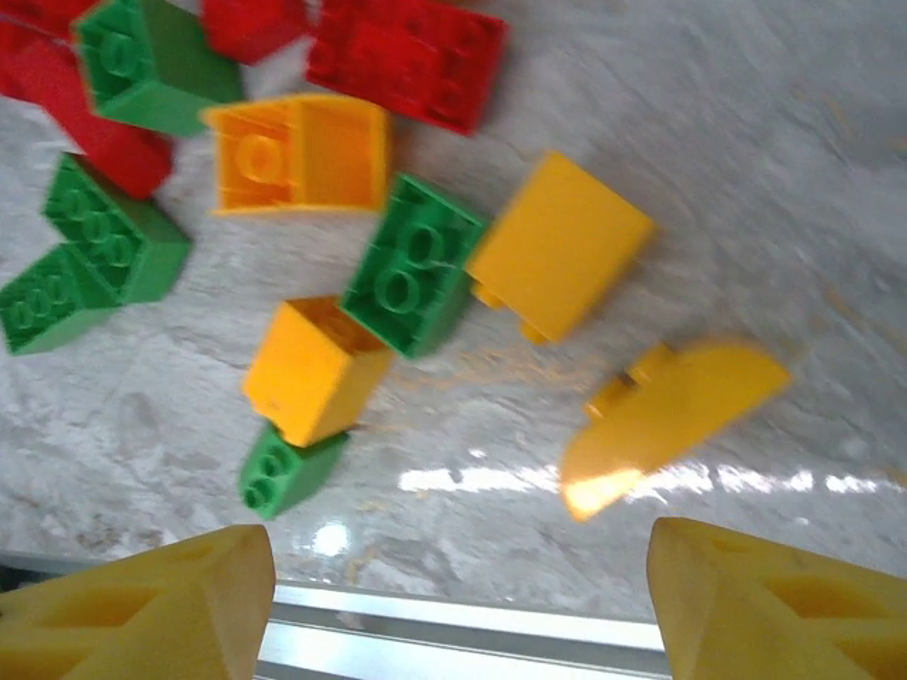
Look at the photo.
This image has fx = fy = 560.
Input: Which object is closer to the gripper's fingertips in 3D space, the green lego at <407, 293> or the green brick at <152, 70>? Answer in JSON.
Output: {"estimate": "green lego"}
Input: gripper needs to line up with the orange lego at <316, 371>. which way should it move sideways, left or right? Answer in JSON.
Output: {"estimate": "left"}
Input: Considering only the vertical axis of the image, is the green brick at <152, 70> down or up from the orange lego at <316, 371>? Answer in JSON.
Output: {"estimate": "up"}
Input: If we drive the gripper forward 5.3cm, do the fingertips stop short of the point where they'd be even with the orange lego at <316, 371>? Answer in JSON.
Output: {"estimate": true}
